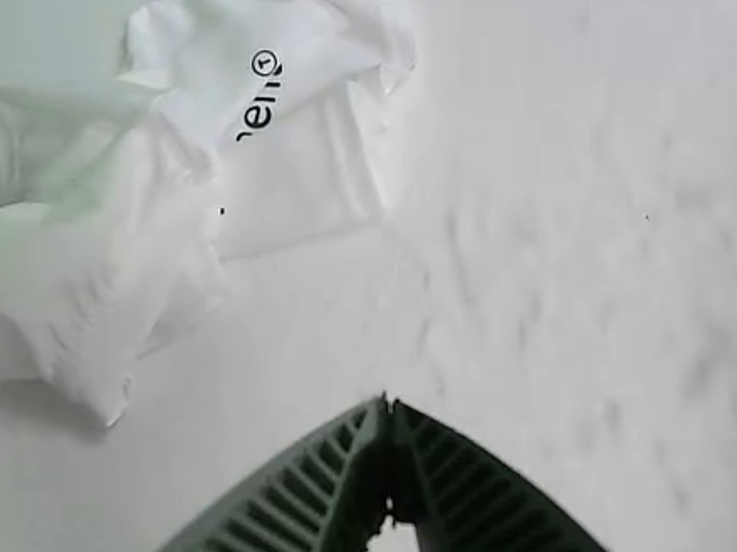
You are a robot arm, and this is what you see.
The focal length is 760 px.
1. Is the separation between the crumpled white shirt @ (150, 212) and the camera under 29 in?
Yep.
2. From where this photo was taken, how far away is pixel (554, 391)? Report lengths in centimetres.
29.6
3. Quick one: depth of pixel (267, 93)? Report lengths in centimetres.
36.0
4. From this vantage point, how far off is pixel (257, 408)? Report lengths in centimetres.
31.9
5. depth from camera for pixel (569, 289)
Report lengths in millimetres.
307
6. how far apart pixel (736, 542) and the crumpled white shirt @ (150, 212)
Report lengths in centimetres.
25.9
